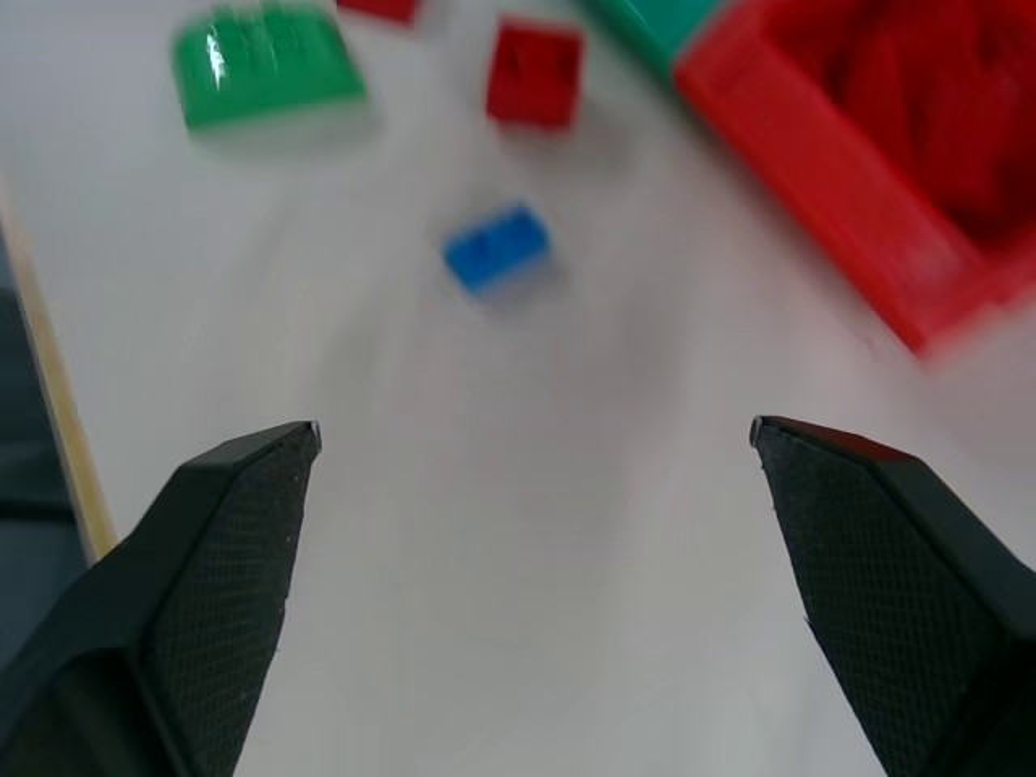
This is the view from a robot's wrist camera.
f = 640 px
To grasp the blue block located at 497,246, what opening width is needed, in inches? Approximately 0.8 in.
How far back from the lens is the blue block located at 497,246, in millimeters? It's about 215 mm away.
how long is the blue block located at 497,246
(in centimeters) Around 3.3 cm long.
